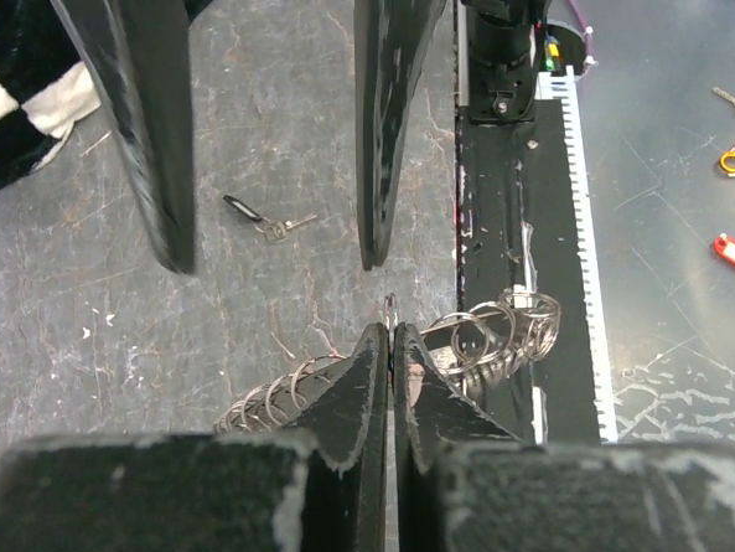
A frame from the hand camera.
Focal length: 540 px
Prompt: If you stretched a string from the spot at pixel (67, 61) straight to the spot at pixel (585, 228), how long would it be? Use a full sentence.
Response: distance from the spot at pixel (67, 61) to the spot at pixel (585, 228) is roughly 544 millimeters

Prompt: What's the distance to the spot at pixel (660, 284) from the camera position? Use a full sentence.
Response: The camera's distance to the spot at pixel (660, 284) comes out to 478 millimeters.

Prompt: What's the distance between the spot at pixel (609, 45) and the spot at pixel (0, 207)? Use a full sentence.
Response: The Euclidean distance from the spot at pixel (609, 45) to the spot at pixel (0, 207) measures 692 millimeters.

